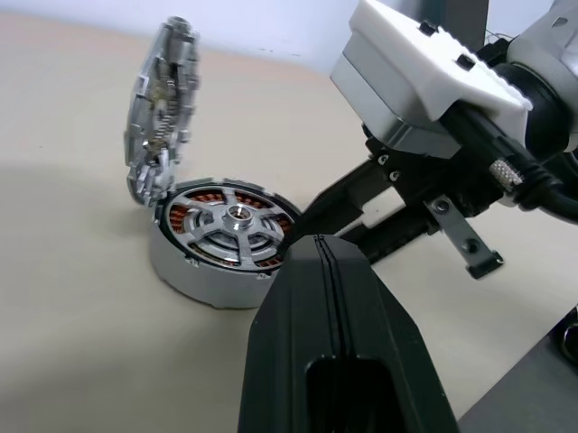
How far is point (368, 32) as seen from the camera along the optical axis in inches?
4.31

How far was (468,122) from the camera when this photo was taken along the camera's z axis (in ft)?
0.33

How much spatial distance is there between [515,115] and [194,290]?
153mm

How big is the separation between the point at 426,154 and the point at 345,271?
0.08m

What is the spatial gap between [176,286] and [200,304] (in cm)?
1.6

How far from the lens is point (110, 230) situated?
0.674 ft

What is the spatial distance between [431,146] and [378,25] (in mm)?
42

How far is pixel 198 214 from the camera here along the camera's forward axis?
0.20m

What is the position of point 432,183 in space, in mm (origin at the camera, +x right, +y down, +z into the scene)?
(60, -15, 149)

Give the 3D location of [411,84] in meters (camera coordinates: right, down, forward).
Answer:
(0.035, -0.039, 0.102)

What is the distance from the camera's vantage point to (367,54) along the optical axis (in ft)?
0.37

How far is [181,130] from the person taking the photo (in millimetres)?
180

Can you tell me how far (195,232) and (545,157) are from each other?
16.8 centimetres

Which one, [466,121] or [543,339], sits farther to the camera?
[543,339]

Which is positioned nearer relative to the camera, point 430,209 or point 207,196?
point 430,209

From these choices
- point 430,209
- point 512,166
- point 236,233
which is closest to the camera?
point 512,166

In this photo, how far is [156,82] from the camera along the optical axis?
0.16 metres

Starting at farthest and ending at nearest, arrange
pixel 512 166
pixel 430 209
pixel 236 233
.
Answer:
pixel 236 233 > pixel 430 209 > pixel 512 166

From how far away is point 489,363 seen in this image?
0.671 ft

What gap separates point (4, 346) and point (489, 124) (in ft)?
0.62

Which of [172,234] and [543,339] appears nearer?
[172,234]

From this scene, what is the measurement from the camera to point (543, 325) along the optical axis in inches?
9.70

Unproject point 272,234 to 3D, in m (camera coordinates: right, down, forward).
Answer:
(-0.010, 0.009, 0.202)
